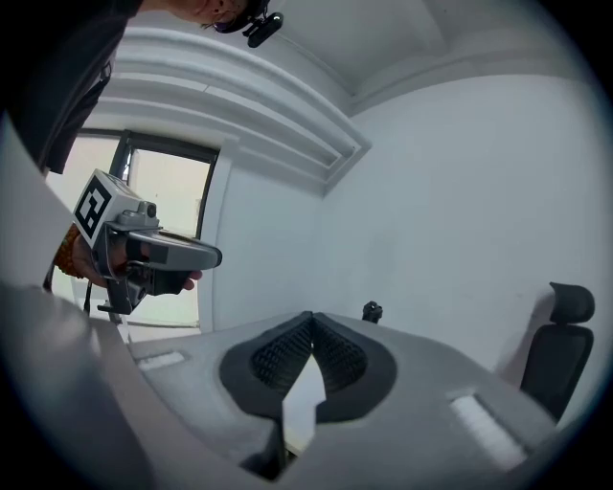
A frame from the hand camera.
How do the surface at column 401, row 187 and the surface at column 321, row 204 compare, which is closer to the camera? The surface at column 401, row 187, it seems.
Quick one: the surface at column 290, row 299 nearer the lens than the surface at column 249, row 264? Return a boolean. false
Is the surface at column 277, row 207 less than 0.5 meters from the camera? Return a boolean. false
